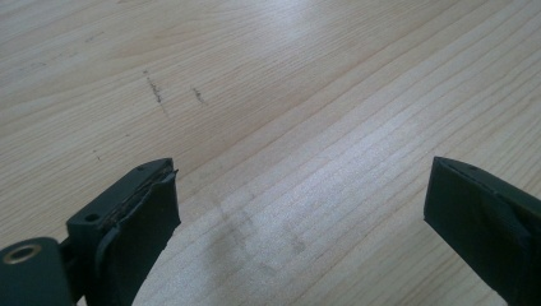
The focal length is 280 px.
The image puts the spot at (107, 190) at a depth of 7.1 cm.
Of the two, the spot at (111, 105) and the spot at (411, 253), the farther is the spot at (111, 105).
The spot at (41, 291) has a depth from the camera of 4.8 cm.
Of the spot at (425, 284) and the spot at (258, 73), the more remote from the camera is the spot at (258, 73).
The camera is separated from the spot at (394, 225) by 12.2 cm.
